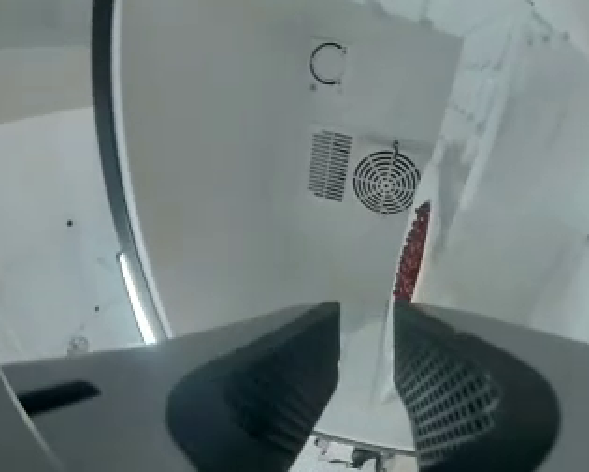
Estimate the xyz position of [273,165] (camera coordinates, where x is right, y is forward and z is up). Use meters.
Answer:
(-0.026, 0.329, 0.081)

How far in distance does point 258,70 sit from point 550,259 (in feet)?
1.326

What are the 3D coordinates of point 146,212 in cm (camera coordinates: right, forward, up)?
(-9.8, 18.5, 1.2)

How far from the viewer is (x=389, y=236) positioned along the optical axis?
13.57 inches

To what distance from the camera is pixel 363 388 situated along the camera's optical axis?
0.969ft

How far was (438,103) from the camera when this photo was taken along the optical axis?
237 mm

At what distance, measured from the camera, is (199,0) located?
13.6 centimetres

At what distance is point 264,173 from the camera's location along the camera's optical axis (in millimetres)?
315

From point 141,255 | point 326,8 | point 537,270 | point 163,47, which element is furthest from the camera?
point 537,270

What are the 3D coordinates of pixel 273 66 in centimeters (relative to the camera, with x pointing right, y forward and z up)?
(-2.7, 25.0, 16.4)

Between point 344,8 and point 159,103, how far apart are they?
0.666ft

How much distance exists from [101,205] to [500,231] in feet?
10.339

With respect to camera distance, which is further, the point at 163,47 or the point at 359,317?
the point at 359,317

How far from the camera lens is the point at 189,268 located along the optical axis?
244 millimetres

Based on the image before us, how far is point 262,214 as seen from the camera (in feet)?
1.109

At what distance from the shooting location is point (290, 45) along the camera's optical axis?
0.827 ft

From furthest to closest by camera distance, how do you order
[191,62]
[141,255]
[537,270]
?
[537,270] → [141,255] → [191,62]

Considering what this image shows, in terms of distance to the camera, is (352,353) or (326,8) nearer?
(326,8)

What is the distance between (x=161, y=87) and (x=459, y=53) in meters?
0.257

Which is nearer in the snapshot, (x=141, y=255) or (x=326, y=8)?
(x=141, y=255)

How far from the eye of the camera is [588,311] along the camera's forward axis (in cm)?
20.4

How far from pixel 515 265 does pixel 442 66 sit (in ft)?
0.866

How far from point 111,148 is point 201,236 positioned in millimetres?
106
